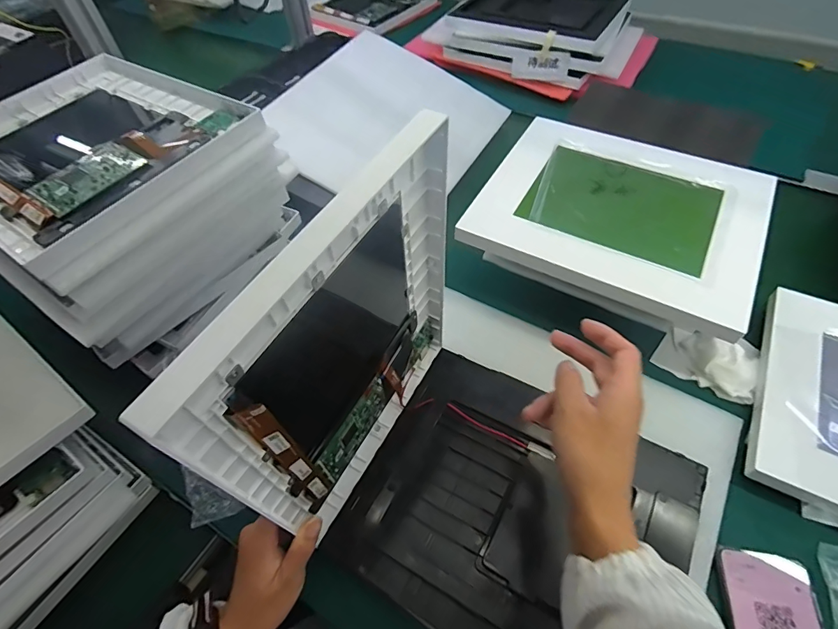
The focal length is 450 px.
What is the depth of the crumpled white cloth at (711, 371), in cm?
50.7
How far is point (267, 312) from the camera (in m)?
0.347
